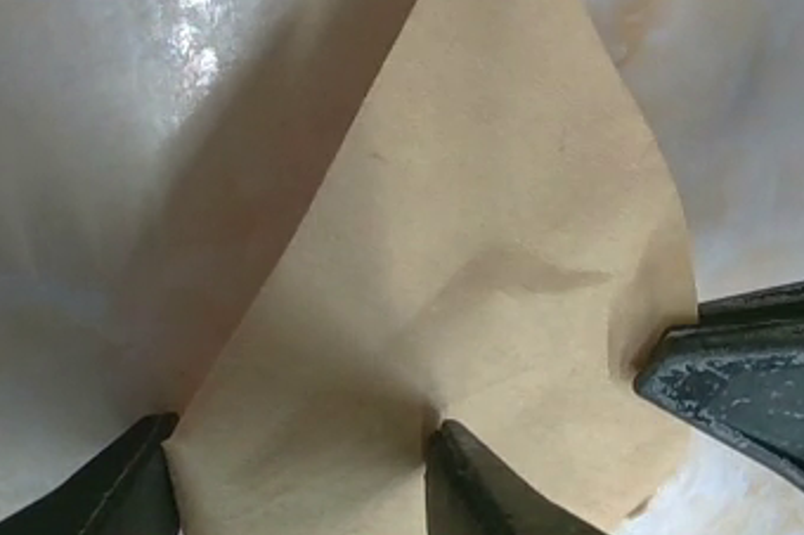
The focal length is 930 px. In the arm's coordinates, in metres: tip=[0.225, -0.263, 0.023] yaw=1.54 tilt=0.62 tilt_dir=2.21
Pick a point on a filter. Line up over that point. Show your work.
Filter: pixel (469, 301)
Spot straight below the gripper: (267, 413)
Gap right in the image ≈ 0.038 m
Gap up in the image ≈ 0.014 m
Image right, in the arm's axes = (cos(yaw), sin(yaw)) = (cos(1.54), sin(1.54)) = (0.031, 1.000)
Image up, in the arm's axes = (-sin(yaw), cos(yaw)) = (-1.000, 0.031)
Move = gap right × image right + gap up × image up = 0.038 × (0.031, 1.000) + 0.014 × (-1.000, 0.031) = (-0.013, 0.038) m
New position = tip + move = (0.225, -0.263) + (-0.013, 0.038) = (0.212, -0.225) m
Distance to move = √((-0.013)² + 0.038²) = 0.040 m
Lined up before moving (within 0.02 m)? 0.040 ≥ 0.02, so no
